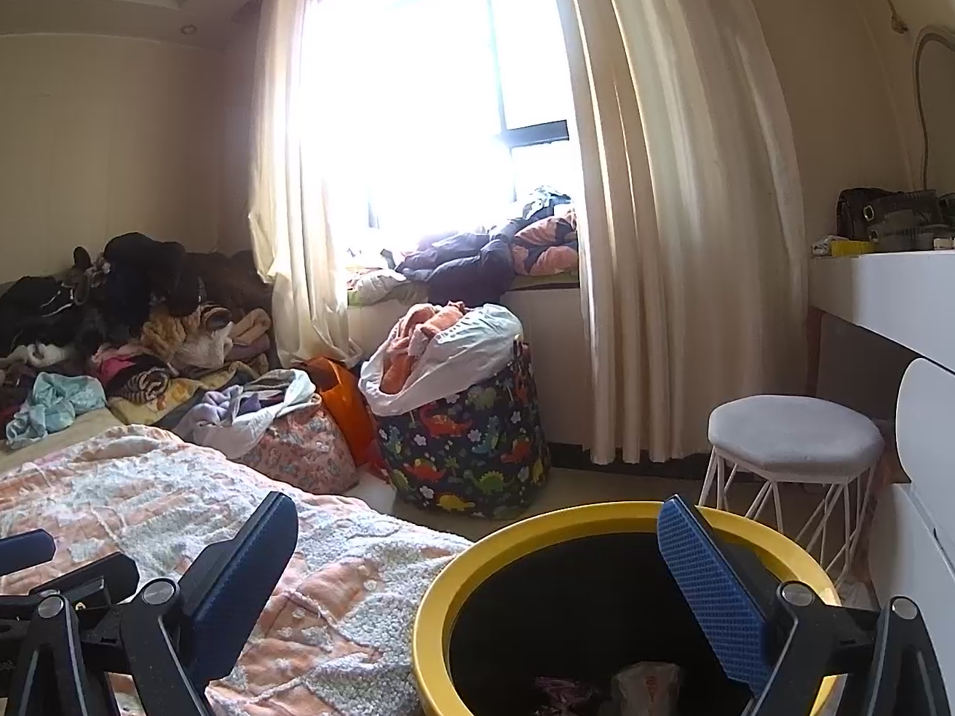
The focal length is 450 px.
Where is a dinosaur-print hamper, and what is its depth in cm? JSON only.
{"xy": [471, 454], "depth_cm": 121.4}
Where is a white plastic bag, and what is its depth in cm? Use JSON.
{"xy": [474, 348], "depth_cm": 117.8}
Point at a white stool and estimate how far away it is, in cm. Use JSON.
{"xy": [806, 441], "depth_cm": 57.2}
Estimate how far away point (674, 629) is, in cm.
31.5
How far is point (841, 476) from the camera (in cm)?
49.4
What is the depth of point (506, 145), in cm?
211.0
